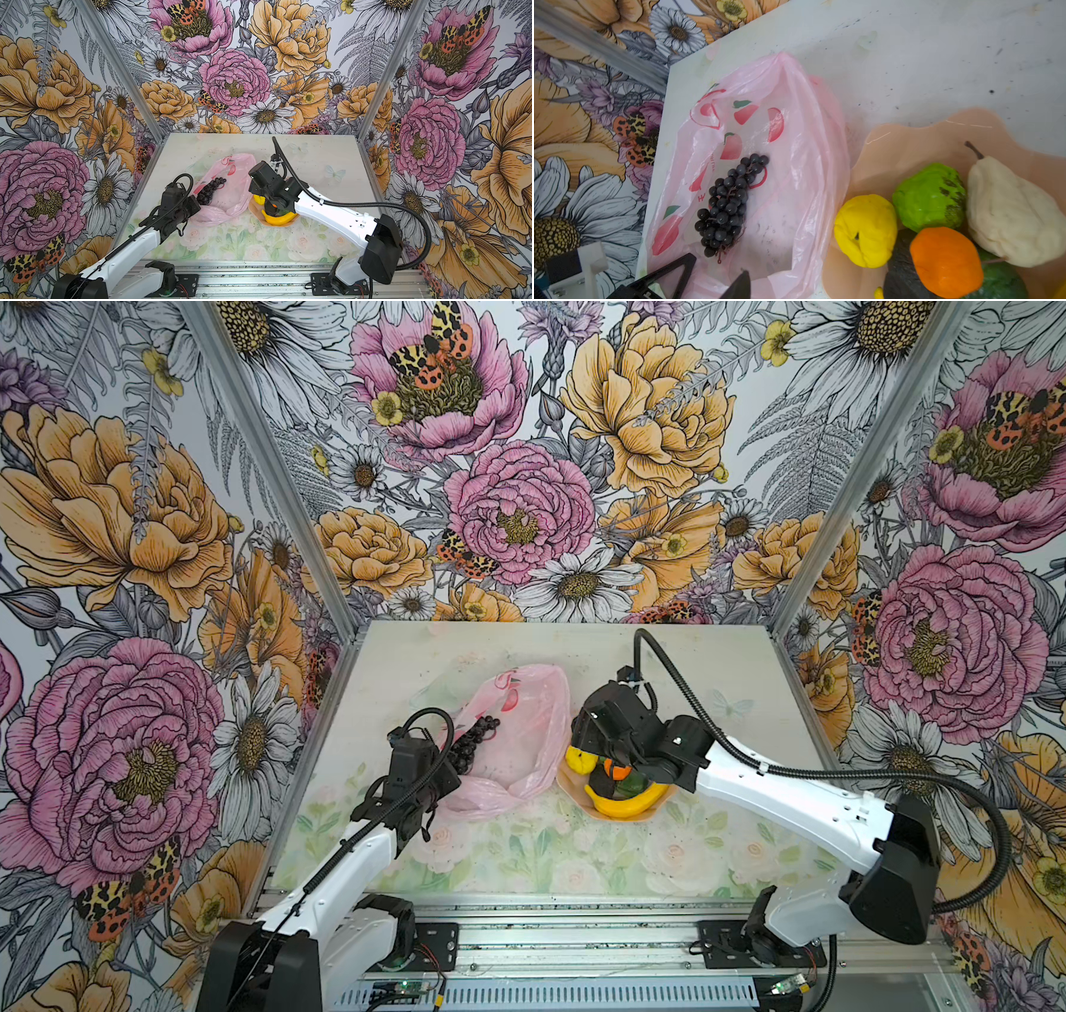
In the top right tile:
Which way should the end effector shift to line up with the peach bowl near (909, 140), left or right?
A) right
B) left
A) right
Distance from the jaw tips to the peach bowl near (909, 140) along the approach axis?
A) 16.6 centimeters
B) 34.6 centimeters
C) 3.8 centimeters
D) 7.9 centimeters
A) 16.6 centimeters
